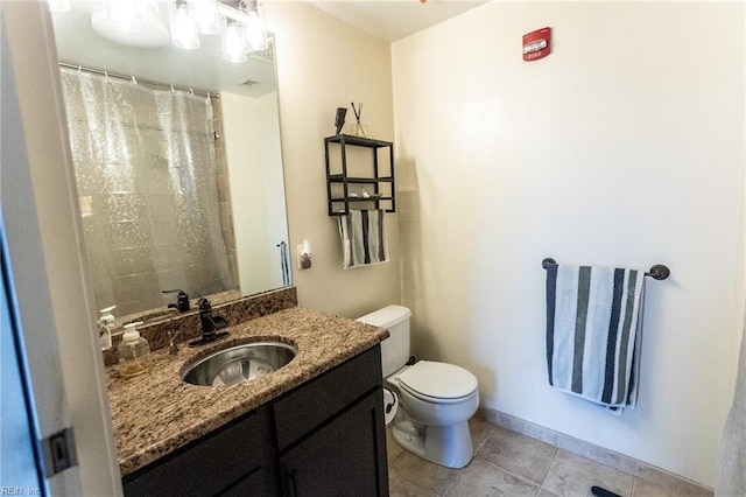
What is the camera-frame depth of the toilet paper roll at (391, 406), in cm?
173.2
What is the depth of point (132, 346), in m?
1.075
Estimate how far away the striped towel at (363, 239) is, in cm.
187.1
